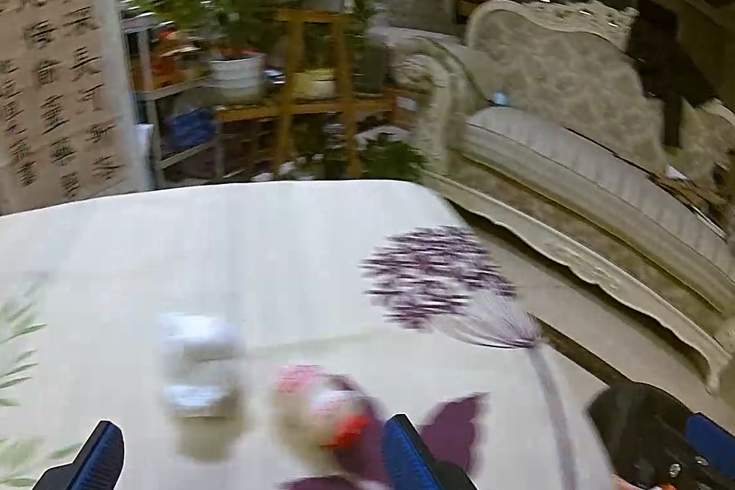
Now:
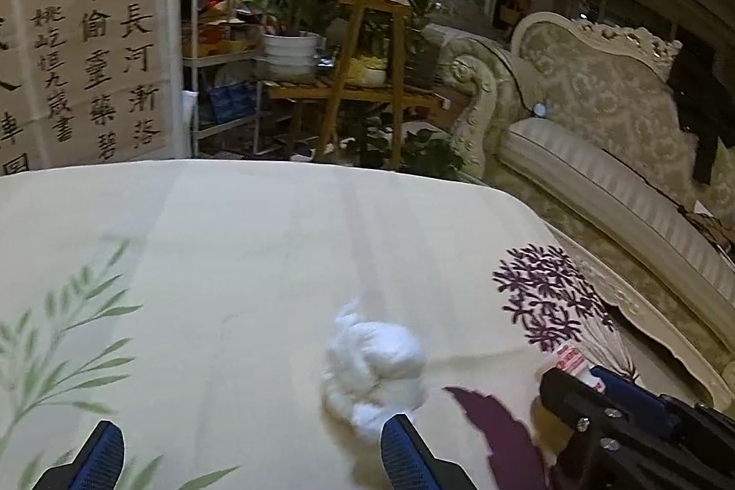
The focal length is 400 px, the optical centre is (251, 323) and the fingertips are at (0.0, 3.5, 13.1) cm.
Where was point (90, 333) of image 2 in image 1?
[8, 348]
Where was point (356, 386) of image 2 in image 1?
[168, 369]
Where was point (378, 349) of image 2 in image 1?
[183, 336]
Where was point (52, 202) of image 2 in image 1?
out of view
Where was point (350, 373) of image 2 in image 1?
[167, 359]
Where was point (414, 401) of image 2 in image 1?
[227, 380]
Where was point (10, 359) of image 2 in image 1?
out of view
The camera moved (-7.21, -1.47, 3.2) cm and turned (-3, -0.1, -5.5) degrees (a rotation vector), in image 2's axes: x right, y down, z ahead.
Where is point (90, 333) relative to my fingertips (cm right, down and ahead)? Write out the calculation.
Match in image 1: (8, 348)
Lens distortion: too large to triangulate
Depth by eye ~ 18.0 cm
Right of the camera ~ -7.7 cm
Down from the camera ~ 0.5 cm
From the fingertips = (right, down, depth) - fingertips = (-7.7, 0.5, 18.0) - (0.0, 3.5, 13.1) = (-7.7, -3.0, 4.9) cm
Would the fingertips close on that exact spot? no
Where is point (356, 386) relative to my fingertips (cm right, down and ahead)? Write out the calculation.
Match in image 1: (168, 369)
Lens distortion: small
With the camera's turn undone = (168, 369) rotated by (3, 0.1, 5.5) degrees = (166, 340)
Shift in x = 166 - 356 = -190 px
Pixels from centre = 166 - 251 = -85 px
Depth = (focal length * move right - pixels from centre * move ahead) / shift = (400 * (-7.21) - (-85) * 3.2) / (-190) = (-2884 - (-272)) / (-190) = -2612 / (-190) = 13.7 cm
Right of the camera = (x - centre x) * depth / focal length = (356 - 251) * 13.7 / 400 = 3.6 cm
Down from the camera = (y - centre y) * depth / focal length = (386 - 323) * 13.7 / 400 = 2.2 cm
From the fingertips = (right, down, depth) - fingertips = (3.6, 2.2, 13.7) - (0.0, 3.5, 13.1) = (3.6, -1.3, 0.6) cm
Would the fingertips close on that exact spot? maybe
